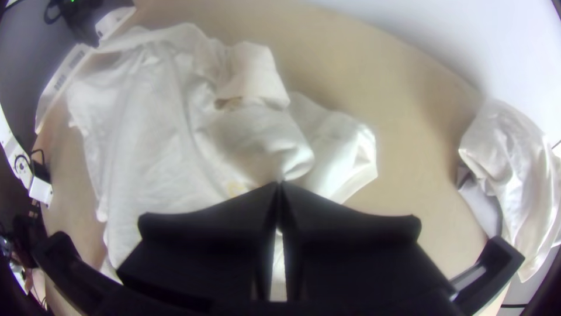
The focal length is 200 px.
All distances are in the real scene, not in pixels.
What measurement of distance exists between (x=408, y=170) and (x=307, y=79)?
18.1 cm

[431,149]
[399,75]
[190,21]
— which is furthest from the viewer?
[190,21]

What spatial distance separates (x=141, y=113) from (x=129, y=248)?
18.4 centimetres

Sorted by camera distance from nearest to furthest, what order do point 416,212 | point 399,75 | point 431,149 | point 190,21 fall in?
point 416,212 → point 431,149 → point 399,75 → point 190,21

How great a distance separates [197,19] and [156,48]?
0.392 ft

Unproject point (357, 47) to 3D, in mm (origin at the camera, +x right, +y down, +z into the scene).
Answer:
(132, -148, 305)

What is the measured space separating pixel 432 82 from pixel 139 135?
463 millimetres

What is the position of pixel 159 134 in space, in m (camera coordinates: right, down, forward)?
(-0.147, 0.001, 0.213)

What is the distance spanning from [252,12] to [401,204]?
0.428 m

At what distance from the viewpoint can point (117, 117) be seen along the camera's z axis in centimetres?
22.4

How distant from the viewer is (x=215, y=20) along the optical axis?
358 mm

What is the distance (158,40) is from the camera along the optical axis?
1.082ft

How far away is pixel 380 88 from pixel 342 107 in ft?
0.249

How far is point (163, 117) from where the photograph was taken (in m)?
0.225

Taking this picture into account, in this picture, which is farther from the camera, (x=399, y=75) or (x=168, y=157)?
(x=399, y=75)

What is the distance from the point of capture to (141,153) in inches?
7.98

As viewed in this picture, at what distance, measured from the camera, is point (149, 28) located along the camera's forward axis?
37.7cm

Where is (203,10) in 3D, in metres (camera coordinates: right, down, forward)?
(-0.186, -0.294, 0.387)

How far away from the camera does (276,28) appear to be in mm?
332

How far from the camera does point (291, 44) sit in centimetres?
30.8

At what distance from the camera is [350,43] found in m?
0.310

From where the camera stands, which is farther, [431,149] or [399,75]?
[399,75]

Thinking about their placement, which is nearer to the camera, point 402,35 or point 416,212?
point 416,212
